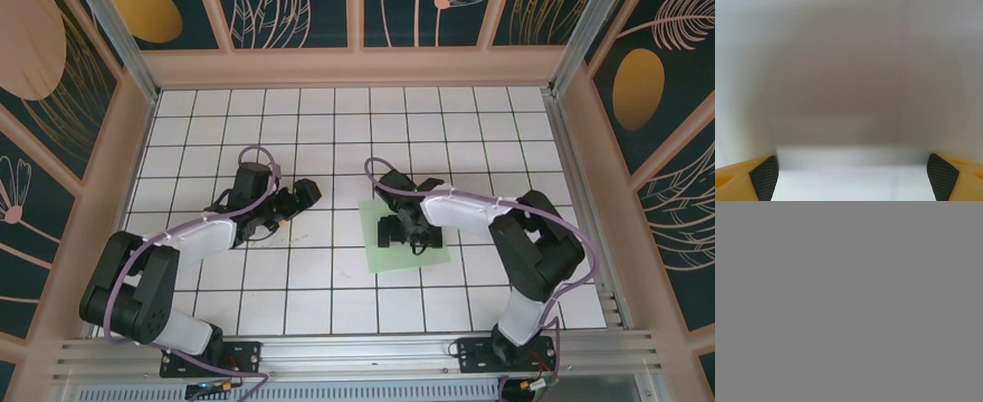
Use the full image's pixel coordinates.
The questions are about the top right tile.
<question>Which vertical adjustment, up or down in the camera picture, aims the jaws straight at the pale sheet seen at (849, 180)?
a) down
b) up</question>
<answer>a)</answer>
<question>how much do we shift the wrist sideways to center the fingers on the pale sheet seen at (849, 180)</question>
<answer>Left by 2 mm.</answer>
